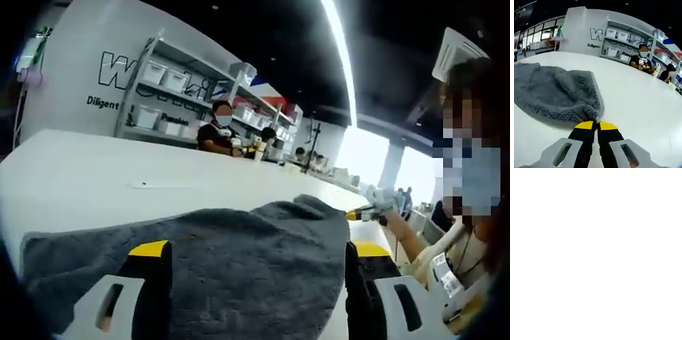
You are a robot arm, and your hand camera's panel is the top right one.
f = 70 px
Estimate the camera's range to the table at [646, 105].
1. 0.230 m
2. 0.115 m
1
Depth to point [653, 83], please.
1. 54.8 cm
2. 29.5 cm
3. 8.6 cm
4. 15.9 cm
1
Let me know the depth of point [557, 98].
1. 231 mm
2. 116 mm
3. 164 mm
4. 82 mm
3
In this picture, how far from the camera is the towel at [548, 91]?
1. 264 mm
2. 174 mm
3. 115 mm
2
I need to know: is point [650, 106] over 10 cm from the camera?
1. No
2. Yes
2
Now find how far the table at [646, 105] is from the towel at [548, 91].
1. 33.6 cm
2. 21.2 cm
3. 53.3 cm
1
